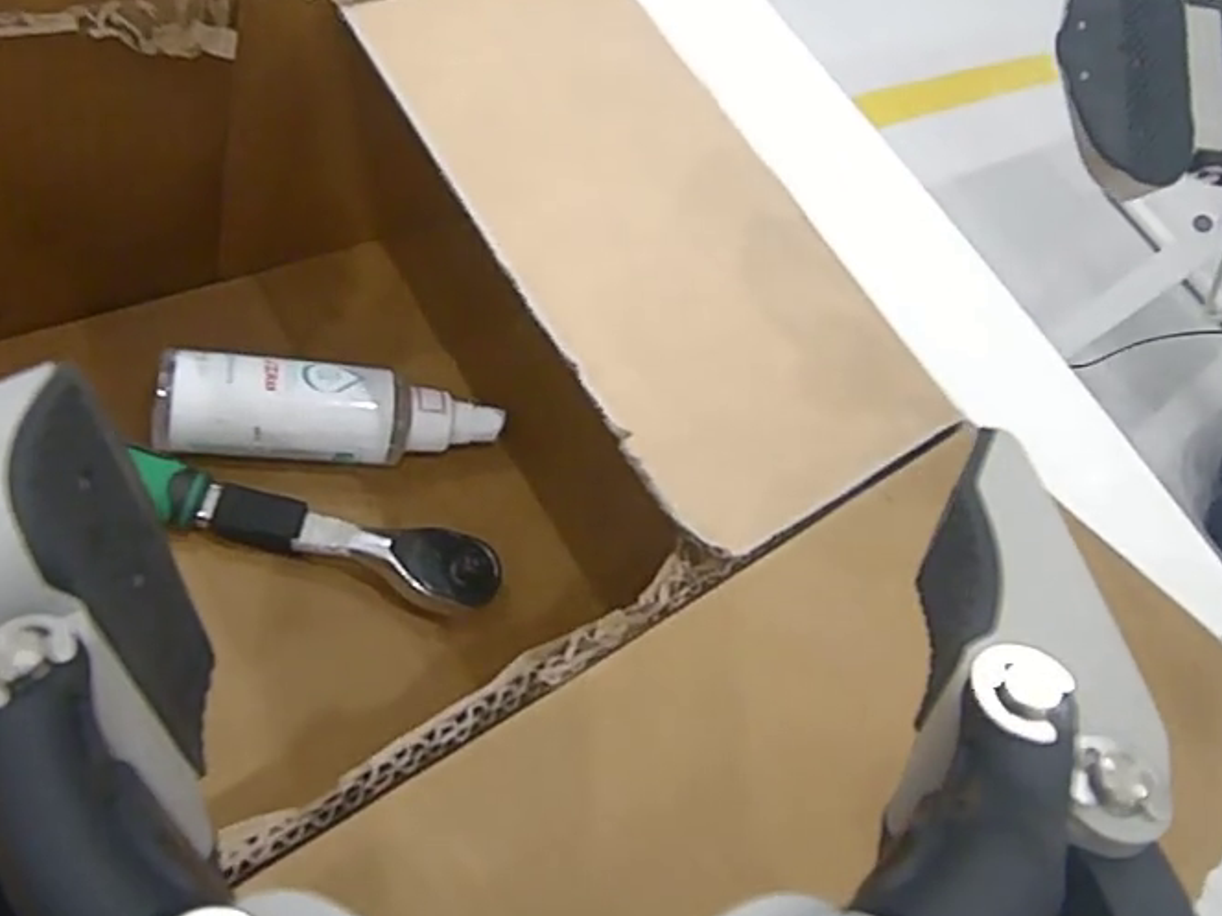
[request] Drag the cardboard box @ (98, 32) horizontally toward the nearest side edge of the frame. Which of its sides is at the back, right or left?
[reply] Right.
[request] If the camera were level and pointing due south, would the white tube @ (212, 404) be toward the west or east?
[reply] East.
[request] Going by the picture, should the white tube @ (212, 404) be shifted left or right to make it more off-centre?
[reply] Left.
